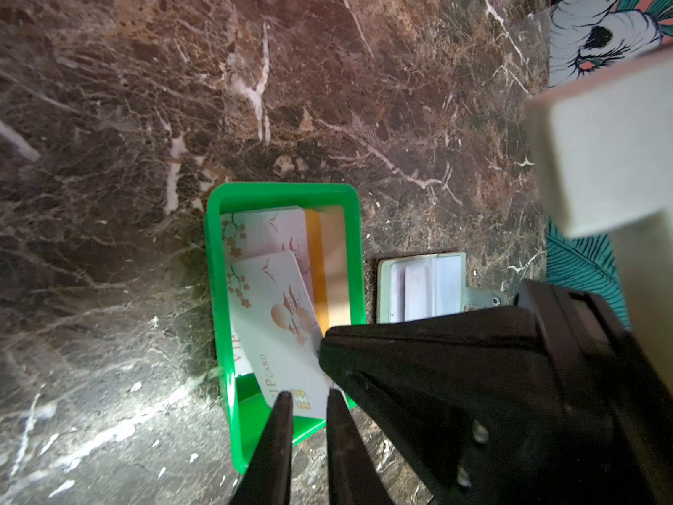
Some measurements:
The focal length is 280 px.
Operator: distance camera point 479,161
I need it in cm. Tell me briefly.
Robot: I'd estimate 39.3 centimetres.
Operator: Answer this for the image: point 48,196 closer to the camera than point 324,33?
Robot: yes
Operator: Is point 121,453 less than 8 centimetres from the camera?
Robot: no
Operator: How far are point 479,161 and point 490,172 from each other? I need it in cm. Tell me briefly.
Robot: That's roughly 3.6 centimetres.
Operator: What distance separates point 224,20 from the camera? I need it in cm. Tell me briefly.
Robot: 15.6 centimetres.
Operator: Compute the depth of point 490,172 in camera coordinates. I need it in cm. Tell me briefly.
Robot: About 41.7 centimetres from the camera.
